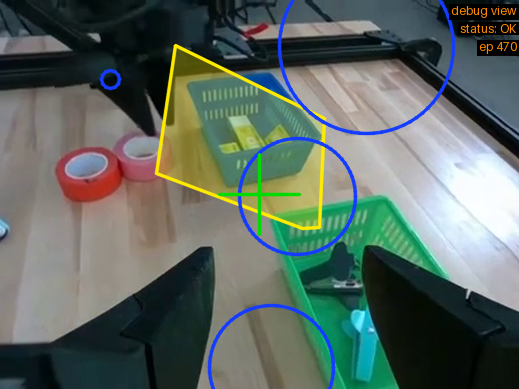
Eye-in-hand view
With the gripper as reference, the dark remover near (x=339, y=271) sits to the right.
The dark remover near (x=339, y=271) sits 12 in from the camera.
